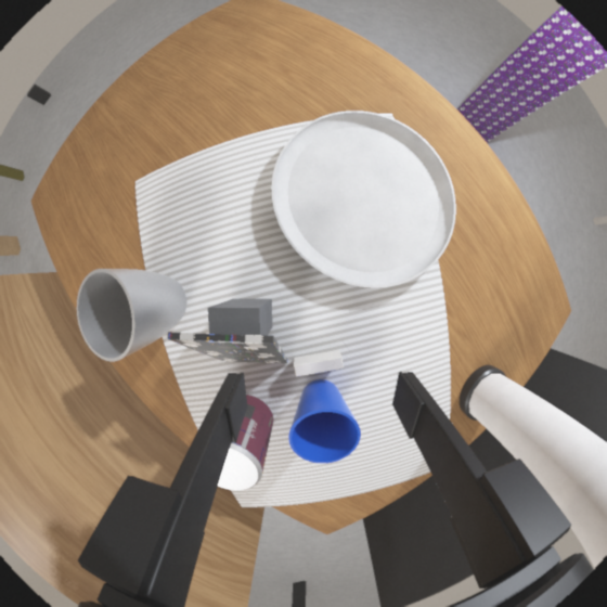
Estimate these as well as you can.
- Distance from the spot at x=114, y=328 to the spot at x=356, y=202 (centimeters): 31.9 cm
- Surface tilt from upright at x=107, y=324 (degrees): 2°
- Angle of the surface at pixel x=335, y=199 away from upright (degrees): 90°
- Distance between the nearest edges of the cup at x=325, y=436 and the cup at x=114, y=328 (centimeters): 16.1 cm
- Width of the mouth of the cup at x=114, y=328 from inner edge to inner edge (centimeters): 8.0 cm
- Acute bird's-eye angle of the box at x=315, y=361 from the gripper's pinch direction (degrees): 11°
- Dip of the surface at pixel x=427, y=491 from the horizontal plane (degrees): 90°
